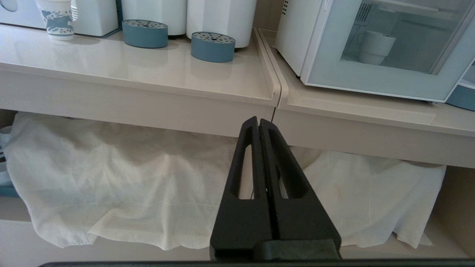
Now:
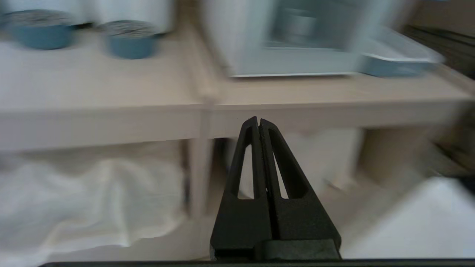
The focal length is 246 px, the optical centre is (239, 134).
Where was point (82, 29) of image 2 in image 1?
[176, 40]
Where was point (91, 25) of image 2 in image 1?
[183, 36]
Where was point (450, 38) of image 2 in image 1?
out of view
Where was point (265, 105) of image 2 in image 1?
[336, 114]
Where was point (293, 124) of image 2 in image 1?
[364, 143]
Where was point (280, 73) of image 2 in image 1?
[354, 89]
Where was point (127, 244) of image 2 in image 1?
[166, 248]
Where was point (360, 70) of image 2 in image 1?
[448, 101]
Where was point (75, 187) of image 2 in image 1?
[134, 176]
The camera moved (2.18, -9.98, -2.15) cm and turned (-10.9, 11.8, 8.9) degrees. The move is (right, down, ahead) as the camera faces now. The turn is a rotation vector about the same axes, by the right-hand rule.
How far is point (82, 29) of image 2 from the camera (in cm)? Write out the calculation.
In image 1: (176, 40)
Lens distortion: small
With the camera's turn undone = (176, 40) rotated by (10.9, -11.8, -8.9) degrees = (87, -13)
Disparity in y = -13 - 29 = -42 px
Pixels from centre = -13 - 134 = -147 px
Depth = (focal length × move down - pixels from centre × move ahead) / disparity = (246 × (-9.98) - (-147) × (-2.15)) / (-42) = (-2455.08 - 316.05) / (-42) = -2771.13 / (-42) = 66.0 cm
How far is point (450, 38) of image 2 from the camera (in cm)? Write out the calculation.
In image 1: out of view, so can't triangulate
Depth by eye ≈ 175.4 cm
